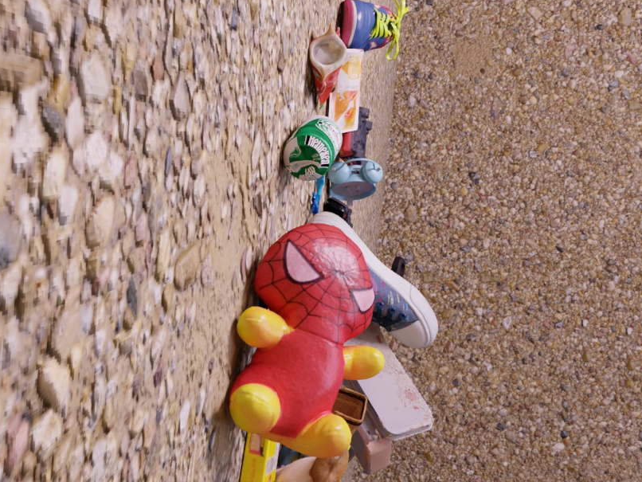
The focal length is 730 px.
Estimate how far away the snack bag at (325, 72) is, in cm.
92.4
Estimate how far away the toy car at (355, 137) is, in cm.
119.3
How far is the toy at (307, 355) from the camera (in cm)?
68.1
